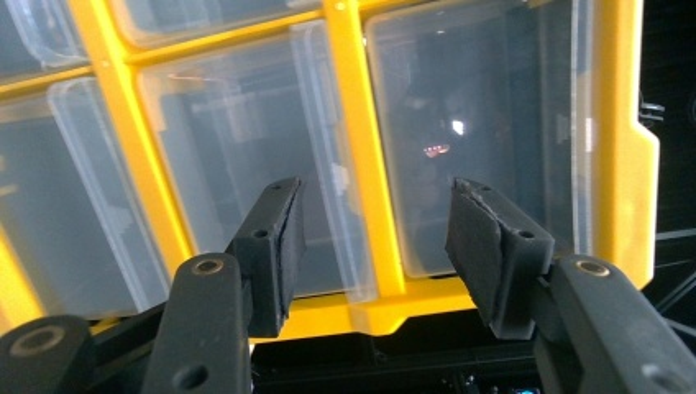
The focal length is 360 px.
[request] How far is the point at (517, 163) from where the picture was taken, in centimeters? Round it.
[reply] 15 centimeters
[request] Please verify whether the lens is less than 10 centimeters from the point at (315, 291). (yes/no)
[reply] no
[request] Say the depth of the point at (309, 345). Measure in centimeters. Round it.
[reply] 128 centimeters
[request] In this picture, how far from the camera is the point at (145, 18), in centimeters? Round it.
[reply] 14 centimeters
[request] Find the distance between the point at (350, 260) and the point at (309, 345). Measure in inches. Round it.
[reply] 49 inches
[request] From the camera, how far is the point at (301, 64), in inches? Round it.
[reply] 5 inches
